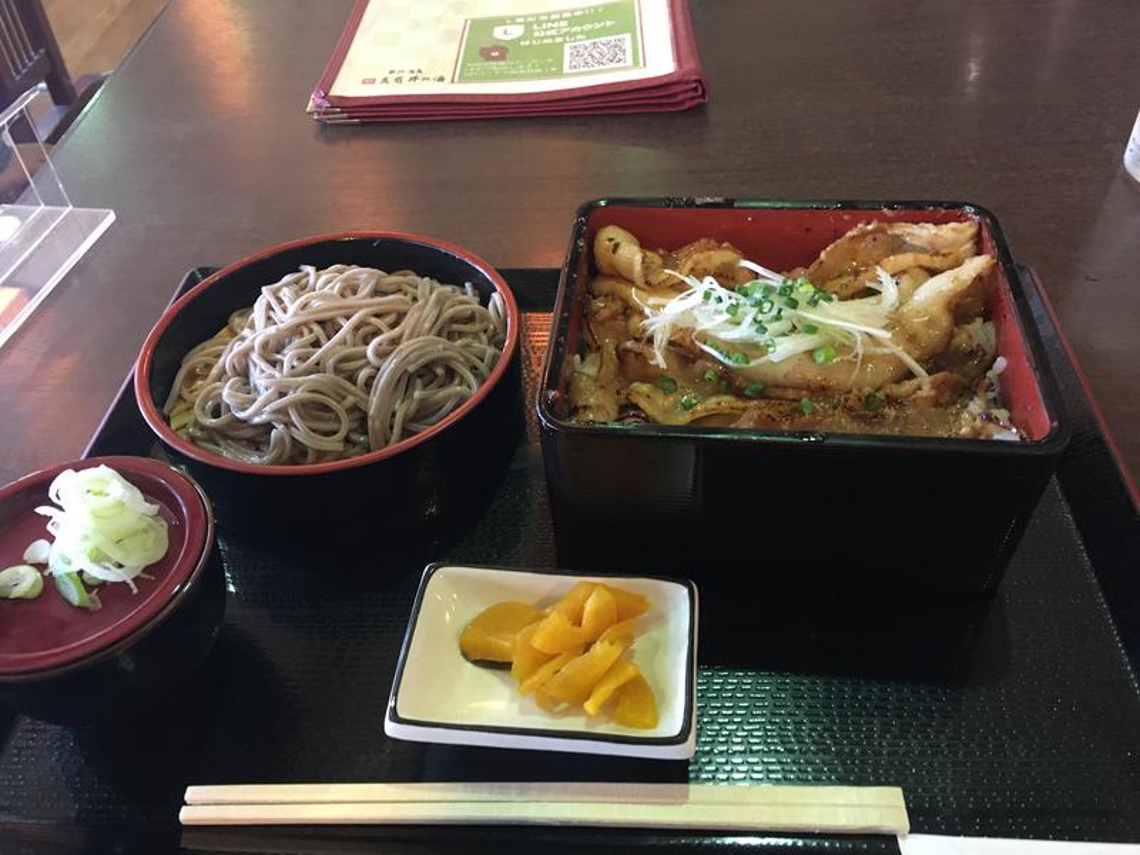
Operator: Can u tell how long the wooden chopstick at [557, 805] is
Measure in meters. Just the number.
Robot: 0.21
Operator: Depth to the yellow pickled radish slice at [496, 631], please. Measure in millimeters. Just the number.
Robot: 386
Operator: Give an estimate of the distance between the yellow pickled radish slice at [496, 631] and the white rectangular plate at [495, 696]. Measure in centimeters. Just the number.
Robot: 2
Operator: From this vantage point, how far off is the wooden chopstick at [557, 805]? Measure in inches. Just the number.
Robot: 14
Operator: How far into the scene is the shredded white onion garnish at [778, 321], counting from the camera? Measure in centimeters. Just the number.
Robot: 42
